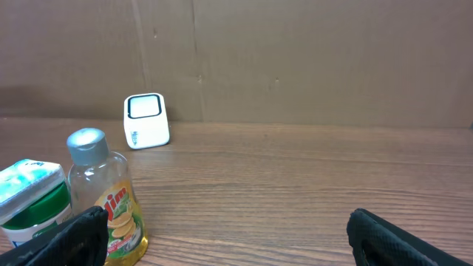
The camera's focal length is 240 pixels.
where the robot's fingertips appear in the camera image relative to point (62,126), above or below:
Below.
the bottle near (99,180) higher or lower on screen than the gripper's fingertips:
Higher.
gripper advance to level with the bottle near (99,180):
4.5 in.
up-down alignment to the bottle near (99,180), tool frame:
Down by 2.5 in.
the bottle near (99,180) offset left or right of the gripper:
Left by 5.1 in.
